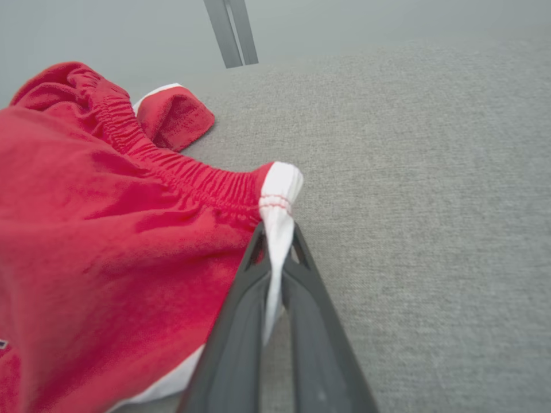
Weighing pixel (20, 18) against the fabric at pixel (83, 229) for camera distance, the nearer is the fabric at pixel (83, 229).
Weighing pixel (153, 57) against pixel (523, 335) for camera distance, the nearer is pixel (523, 335).
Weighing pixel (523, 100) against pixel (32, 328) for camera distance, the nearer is pixel (32, 328).
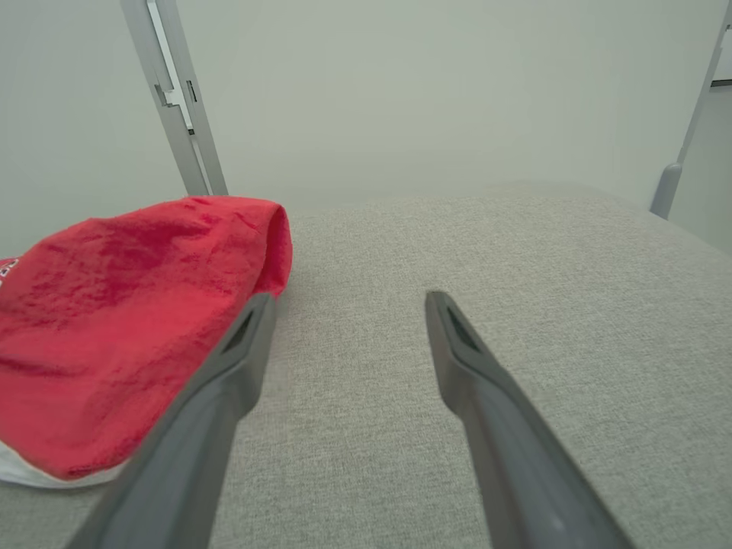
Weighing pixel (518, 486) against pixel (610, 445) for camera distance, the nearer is pixel (518, 486).
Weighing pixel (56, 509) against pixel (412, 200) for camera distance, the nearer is pixel (56, 509).
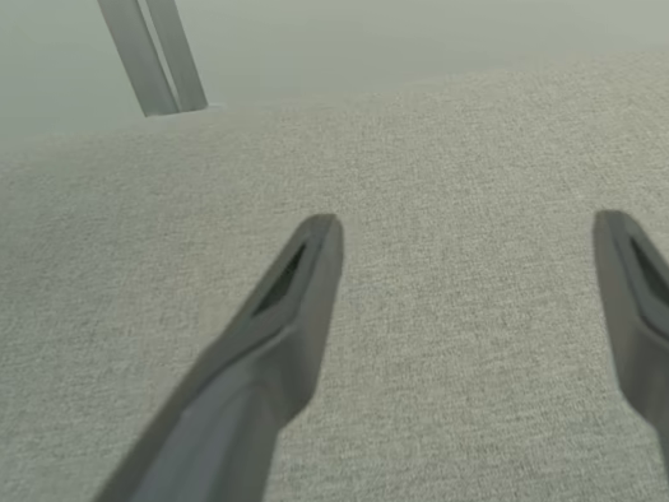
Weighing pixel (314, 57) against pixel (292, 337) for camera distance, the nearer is pixel (292, 337).
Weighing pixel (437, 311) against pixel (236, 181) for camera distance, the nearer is pixel (437, 311).
